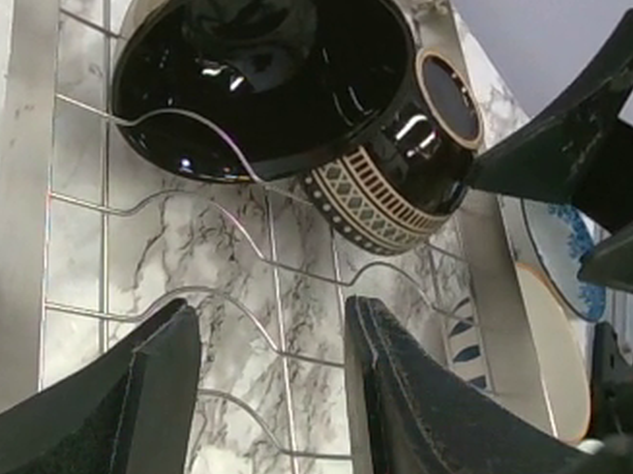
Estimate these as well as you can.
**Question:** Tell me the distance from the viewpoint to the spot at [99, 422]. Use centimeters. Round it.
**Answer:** Approximately 9 centimeters.

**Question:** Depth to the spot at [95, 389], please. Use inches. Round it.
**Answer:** Approximately 4 inches.

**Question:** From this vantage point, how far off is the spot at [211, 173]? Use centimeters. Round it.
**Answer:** Approximately 32 centimeters.

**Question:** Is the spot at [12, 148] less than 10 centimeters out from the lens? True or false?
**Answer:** False.

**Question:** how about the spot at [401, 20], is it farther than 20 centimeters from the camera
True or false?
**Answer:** True.

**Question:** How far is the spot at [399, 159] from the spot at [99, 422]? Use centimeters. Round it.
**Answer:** Approximately 25 centimeters.

